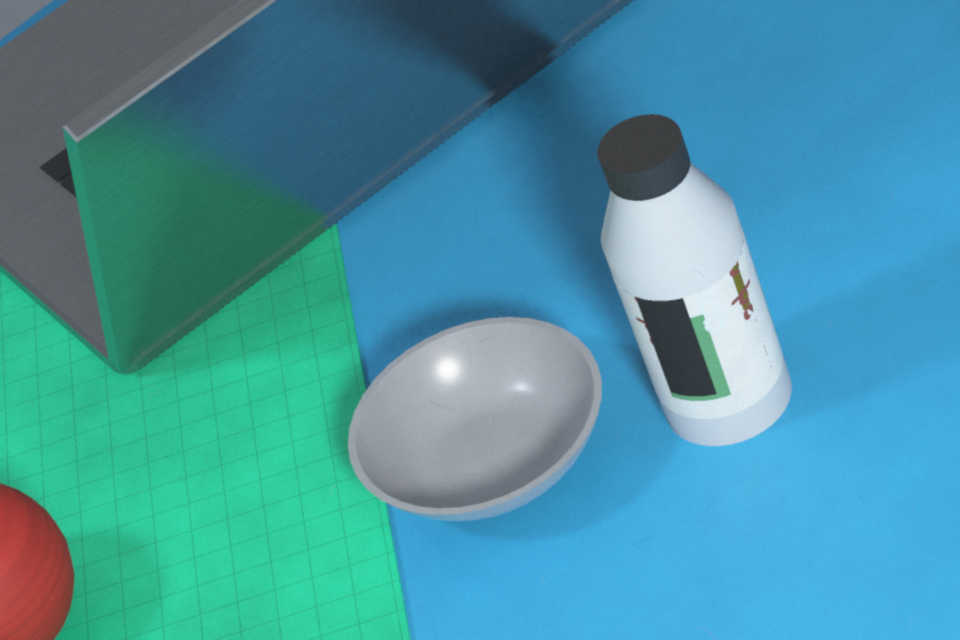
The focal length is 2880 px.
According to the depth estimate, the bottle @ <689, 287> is 100.8cm from the camera.
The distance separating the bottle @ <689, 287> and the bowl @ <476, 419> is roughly 13.2cm.
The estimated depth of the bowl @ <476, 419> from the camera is 110.6cm.
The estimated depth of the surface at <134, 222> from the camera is 106.7cm.
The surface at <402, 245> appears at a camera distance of 119.8cm.
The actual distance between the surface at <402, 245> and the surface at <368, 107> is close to 7.7cm.
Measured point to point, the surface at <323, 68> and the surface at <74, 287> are 19.6cm apart.
